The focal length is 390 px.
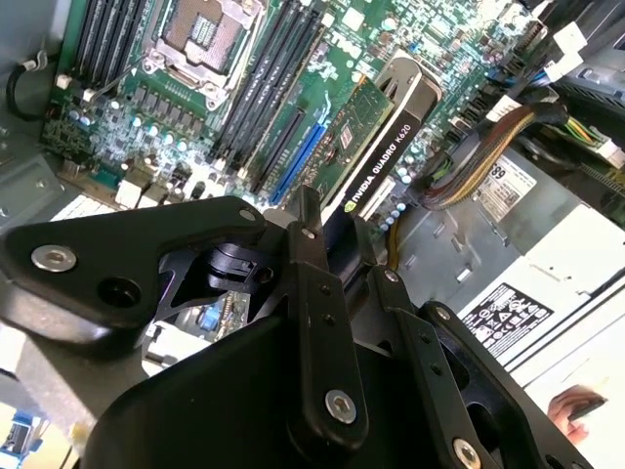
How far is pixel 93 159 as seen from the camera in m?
0.351

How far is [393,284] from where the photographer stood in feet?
0.394

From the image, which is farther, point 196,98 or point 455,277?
point 196,98

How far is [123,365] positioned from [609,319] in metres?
0.639

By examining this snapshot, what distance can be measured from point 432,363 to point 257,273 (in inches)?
2.18

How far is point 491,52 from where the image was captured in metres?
0.309

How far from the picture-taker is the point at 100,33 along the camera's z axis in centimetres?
29.7

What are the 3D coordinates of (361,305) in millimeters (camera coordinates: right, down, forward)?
(15, 22, 118)

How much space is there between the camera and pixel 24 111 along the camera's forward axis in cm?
29.9

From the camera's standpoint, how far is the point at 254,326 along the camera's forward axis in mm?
82

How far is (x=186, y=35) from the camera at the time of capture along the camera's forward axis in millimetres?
299

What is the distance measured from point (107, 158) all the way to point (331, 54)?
0.220 meters

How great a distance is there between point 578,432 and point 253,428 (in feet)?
3.918

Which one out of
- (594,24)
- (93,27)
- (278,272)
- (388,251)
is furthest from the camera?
(388,251)

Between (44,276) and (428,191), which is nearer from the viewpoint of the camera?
(44,276)

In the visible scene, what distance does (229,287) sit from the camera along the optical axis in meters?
0.115

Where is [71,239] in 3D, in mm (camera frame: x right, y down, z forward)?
(-44, 1, 70)

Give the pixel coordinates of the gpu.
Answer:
[376, 147]
